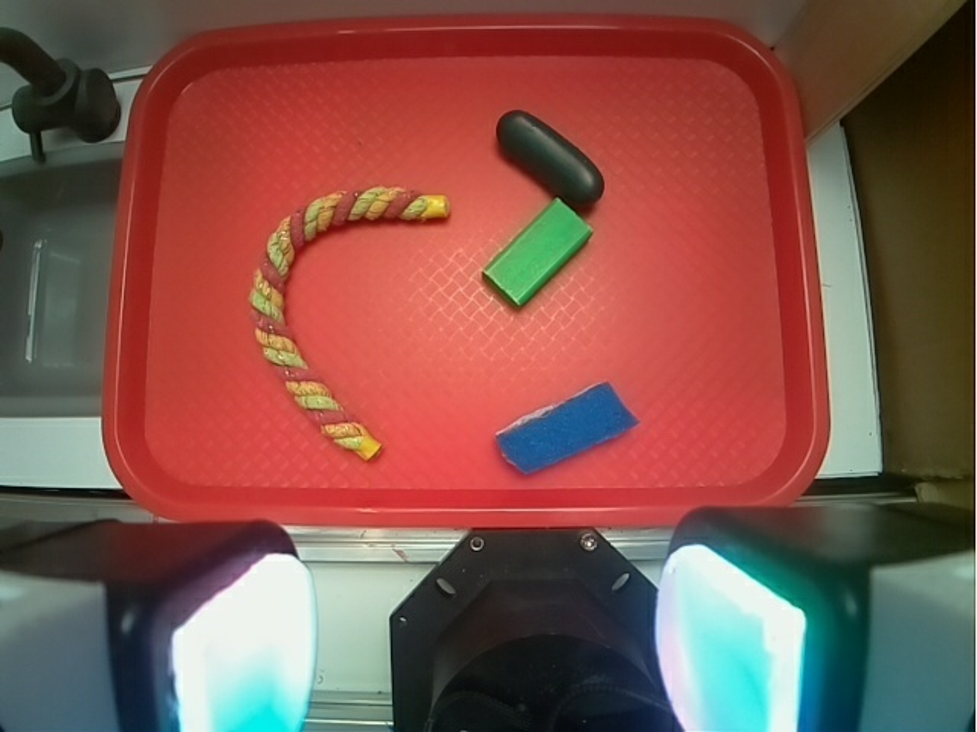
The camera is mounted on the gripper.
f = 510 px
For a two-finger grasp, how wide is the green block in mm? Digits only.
30
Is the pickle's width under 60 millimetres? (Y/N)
Y.
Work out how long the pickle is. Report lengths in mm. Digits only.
73
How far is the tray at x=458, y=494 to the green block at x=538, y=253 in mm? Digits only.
139
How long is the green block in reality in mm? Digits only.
62
